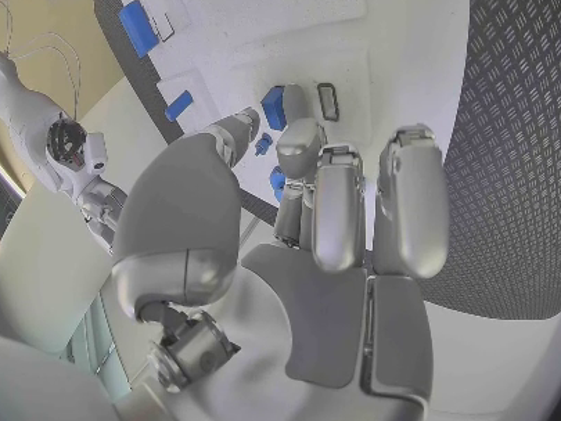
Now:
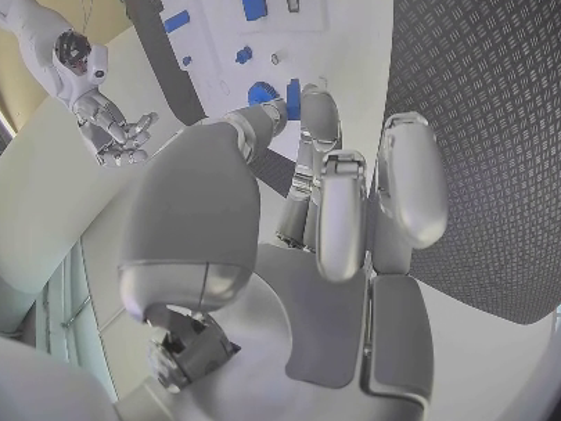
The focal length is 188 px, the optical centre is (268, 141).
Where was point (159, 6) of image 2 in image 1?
[156, 77]
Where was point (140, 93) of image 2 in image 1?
[145, 142]
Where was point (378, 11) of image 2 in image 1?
[436, 127]
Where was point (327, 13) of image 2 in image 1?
[374, 124]
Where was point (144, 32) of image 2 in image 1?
[143, 95]
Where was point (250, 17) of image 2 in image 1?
[276, 129]
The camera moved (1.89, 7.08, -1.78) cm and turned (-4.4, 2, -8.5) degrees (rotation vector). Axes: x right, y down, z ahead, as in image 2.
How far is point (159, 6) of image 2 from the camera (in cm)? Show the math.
Same point in image 1: (156, 77)
Lens distortion: too large to triangulate
Depth ≈ 31.9 cm
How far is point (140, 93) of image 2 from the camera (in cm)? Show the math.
Same point in image 1: (145, 142)
Lens distortion: too large to triangulate
Depth ≈ 136.7 cm
